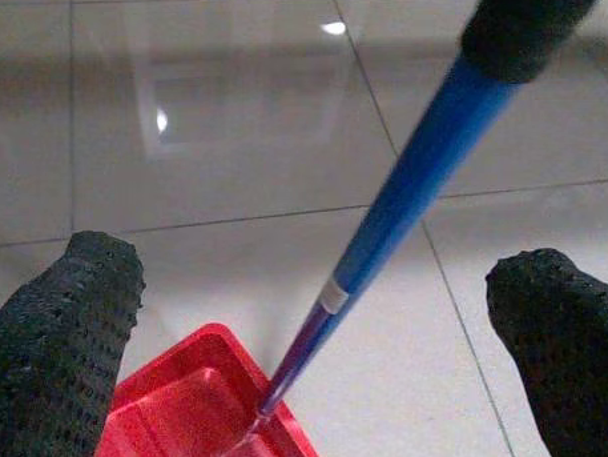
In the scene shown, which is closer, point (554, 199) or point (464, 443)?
point (464, 443)

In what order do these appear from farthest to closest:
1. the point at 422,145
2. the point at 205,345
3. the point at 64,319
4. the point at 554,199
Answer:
the point at 554,199
the point at 205,345
the point at 422,145
the point at 64,319

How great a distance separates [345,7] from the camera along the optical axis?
107.1 cm

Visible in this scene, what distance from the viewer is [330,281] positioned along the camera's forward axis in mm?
288

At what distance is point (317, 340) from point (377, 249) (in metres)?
0.14

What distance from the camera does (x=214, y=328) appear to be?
0.64 meters

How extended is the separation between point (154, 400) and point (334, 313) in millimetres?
473

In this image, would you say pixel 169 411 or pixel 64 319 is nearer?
pixel 64 319

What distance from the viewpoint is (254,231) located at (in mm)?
833

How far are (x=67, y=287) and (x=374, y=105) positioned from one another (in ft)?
3.06

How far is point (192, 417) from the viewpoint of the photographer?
68.6cm

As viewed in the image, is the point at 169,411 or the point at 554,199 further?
the point at 554,199

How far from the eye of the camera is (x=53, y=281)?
0.248ft

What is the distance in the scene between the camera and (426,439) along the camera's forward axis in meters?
0.71

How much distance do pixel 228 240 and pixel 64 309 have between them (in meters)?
0.76

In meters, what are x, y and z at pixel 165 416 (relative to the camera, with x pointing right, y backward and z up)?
(-0.179, -0.683, -0.242)

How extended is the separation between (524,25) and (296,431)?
567 mm

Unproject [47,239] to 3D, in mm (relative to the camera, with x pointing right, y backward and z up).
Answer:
(-386, -784, -16)

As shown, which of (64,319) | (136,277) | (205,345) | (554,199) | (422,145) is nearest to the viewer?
(64,319)

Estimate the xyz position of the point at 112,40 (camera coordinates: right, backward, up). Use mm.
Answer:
(-358, -973, 350)

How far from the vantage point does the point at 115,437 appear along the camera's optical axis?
2.175 feet

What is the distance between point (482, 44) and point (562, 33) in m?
0.02

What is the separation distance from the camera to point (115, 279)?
0.08 metres
